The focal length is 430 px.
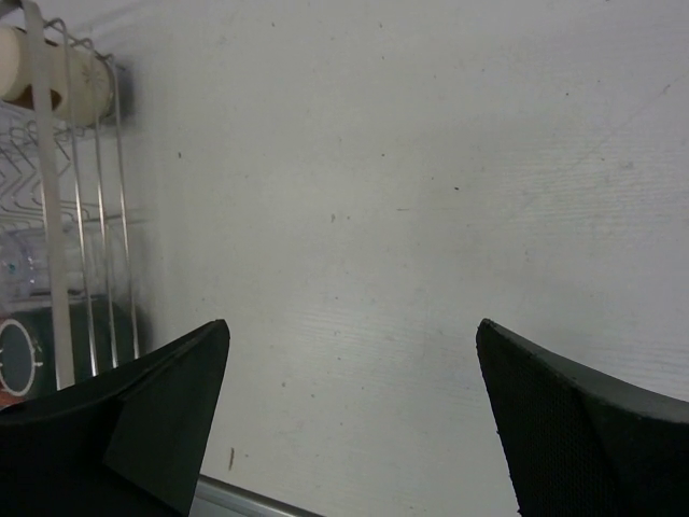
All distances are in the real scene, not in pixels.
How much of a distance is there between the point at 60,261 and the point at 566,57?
42.6 cm

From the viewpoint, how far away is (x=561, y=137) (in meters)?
0.280

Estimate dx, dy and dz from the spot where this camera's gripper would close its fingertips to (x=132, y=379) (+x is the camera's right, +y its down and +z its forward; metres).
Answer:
(-0.046, 0.007, -0.059)

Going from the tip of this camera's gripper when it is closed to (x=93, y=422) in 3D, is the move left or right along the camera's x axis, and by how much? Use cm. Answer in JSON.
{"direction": "left", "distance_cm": 4.4}

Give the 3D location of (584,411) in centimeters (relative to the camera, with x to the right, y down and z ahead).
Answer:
(4.4, 2.8, 8.0)

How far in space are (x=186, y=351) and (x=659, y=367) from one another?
0.282m

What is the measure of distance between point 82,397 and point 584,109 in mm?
307

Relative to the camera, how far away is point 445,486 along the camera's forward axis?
326 millimetres

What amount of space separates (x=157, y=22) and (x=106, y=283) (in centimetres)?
29.5

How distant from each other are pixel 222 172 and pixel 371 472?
0.304m

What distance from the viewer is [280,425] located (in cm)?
39.3

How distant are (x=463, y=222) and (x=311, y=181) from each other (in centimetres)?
13.5

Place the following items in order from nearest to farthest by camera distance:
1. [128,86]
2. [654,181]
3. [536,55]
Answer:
1. [654,181]
2. [536,55]
3. [128,86]

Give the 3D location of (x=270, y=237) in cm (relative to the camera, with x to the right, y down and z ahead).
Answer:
(-7.5, -2.5, 38.7)

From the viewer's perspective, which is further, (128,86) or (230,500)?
(128,86)

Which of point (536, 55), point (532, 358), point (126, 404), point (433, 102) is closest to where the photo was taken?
point (126, 404)

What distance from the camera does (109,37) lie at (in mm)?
475

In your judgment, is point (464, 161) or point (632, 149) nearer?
point (632, 149)

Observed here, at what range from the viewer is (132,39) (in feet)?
1.501

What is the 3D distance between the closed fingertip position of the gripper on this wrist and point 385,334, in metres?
0.199

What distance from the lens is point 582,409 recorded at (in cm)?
8.0

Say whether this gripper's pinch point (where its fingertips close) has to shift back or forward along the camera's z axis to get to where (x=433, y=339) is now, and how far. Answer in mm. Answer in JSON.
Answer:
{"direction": "forward", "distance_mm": 176}

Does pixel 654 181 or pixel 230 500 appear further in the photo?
pixel 230 500

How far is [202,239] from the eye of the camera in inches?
16.72

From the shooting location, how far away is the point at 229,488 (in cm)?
42.4

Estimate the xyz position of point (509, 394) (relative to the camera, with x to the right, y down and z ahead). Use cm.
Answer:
(4.4, 3.6, 11.8)

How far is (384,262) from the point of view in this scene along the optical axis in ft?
1.114
